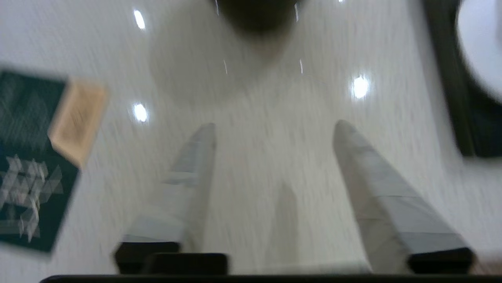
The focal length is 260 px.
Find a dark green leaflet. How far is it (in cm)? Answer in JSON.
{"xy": [31, 157], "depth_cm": 19.3}
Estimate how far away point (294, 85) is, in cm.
19.4
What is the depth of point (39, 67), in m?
0.212
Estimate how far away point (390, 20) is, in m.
0.200
